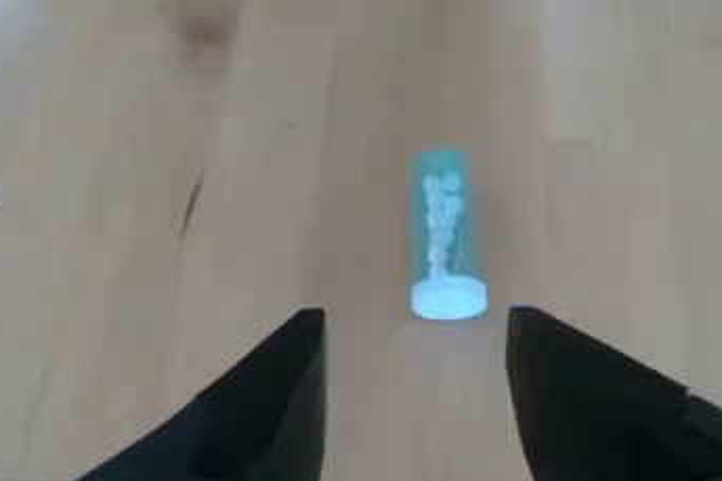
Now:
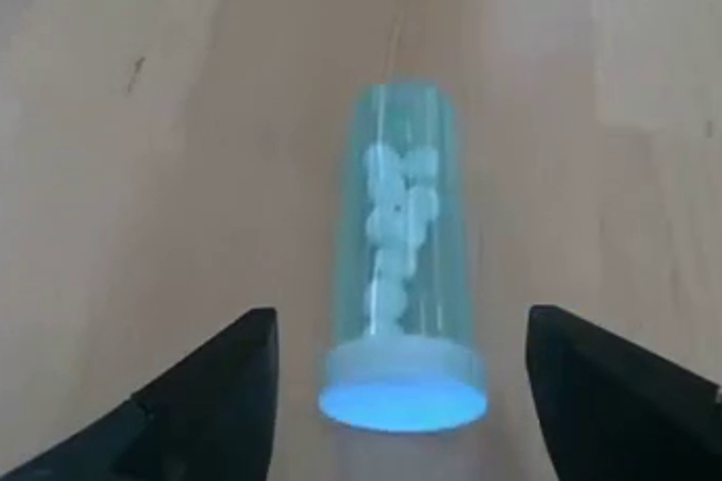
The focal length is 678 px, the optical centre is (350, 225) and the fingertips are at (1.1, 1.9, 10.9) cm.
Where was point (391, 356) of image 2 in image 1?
[442, 283]
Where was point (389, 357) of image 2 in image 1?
[443, 287]
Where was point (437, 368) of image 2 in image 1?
[465, 291]
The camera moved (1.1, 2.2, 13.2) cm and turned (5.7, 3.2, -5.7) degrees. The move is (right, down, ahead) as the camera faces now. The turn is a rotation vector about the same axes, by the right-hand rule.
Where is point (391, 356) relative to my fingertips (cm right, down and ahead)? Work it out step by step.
Same point in image 1: (442, 283)
Lens distortion: small, but the parallax is too slight for a reliable depth
Depth by eye ~ 9.8 cm
Right of the camera = (x - centre x) * depth / focal length = (391 - 350) * 9.8 / 678 = 0.6 cm
Down from the camera = (y - centre y) * depth / focal length = (356 - 225) * 9.8 / 678 = 1.9 cm
Offset = (right, down, depth) - fingertips = (0.6, 1.9, 9.8) - (1.1, 1.9, 10.9) = (-0.5, 0.0, -1.1) cm
Between the fingers? yes
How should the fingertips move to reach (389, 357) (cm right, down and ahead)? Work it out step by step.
Same point in image 1: (443, 287)
Lens distortion: too large to triangulate
Depth by eye ~ 9.8 cm
Right of the camera = (x - centre x) * depth / focal length = (389 - 350) * 9.8 / 678 = 0.6 cm
Down from the camera = (y - centre y) * depth / focal length = (357 - 225) * 9.8 / 678 = 1.9 cm
Offset = (right, down, depth) - fingertips = (0.6, 1.9, 9.8) - (1.1, 1.9, 10.9) = (-0.5, 0.0, -1.1) cm
Between the fingers? yes
